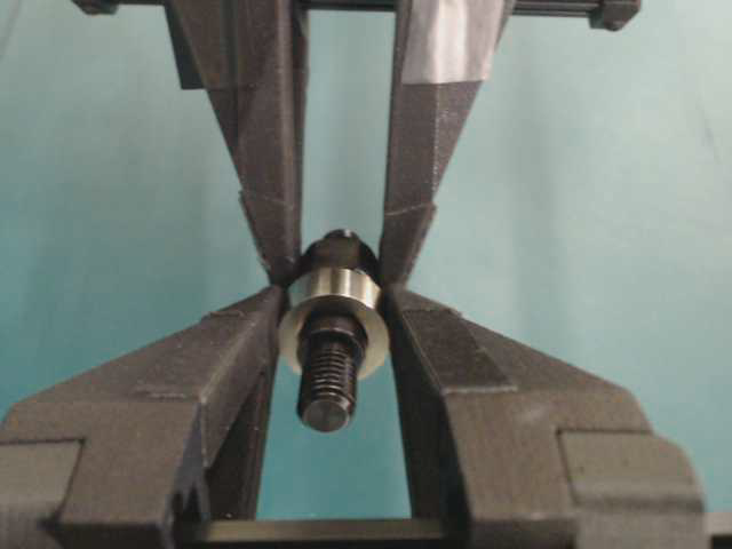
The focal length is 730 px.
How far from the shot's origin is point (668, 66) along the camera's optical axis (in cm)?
36.0

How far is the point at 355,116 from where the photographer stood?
1.074 feet

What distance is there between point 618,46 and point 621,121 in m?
0.049

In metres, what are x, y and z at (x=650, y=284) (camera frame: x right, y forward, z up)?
(0.123, 0.299, -0.006)

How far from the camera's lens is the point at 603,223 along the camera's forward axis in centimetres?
31.1

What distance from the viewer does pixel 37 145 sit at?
1.005ft

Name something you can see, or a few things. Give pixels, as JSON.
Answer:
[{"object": "shaft", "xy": [327, 383]}, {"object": "washer", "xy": [334, 285]}]

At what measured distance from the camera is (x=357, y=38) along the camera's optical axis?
350 millimetres

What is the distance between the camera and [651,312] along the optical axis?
29.3cm

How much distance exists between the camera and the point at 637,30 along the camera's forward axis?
0.370m

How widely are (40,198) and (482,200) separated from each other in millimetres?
183

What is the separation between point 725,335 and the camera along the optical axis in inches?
11.43

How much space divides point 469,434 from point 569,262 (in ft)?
0.788

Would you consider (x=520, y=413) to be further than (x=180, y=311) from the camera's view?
No

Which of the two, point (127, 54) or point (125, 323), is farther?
point (127, 54)

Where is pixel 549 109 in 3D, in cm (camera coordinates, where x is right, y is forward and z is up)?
(9.2, 33.9, 7.5)

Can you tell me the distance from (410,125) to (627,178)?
24.4cm

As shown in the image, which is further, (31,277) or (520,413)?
(31,277)
